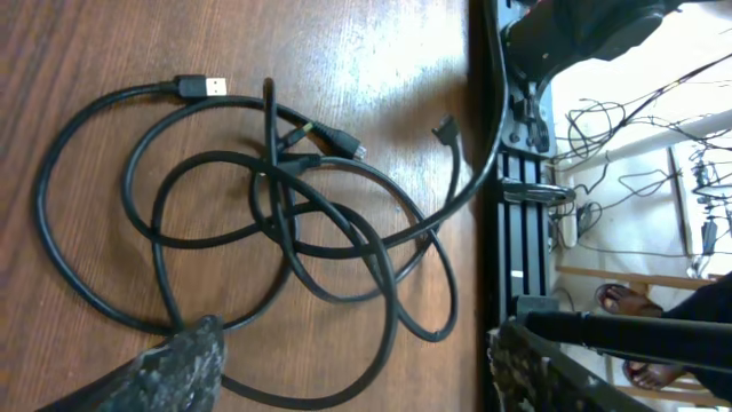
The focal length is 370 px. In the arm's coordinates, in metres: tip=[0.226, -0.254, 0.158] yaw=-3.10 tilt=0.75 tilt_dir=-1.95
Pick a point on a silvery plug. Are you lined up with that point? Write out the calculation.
Silvery plug: pixel (205, 85)
Spot straight below the gripper: (272, 306)
Offset right in the picture ≈ -0.057 m
Offset up in the picture ≈ 0.147 m
Picture right, in the arm's axes = (cos(yaw), sin(yaw)) = (cos(-3.10), sin(-3.10)) = (-0.999, -0.042)
Picture up, in the arm's axes = (-sin(yaw), cos(yaw)) = (0.042, -0.999)
Move = offset right × picture right + offset up × picture up = -0.057 × (-0.999, -0.042) + 0.147 × (0.042, -0.999) = (0.063, -0.144) m
Target = tip + move = (0.226, -0.254) + (0.063, -0.144) = (0.289, -0.398) m
Length of the move = √(0.063² + (-0.144)²) = 0.157 m
Lined up (within 0.02 m)? 0.157 ≥ 0.02, so no
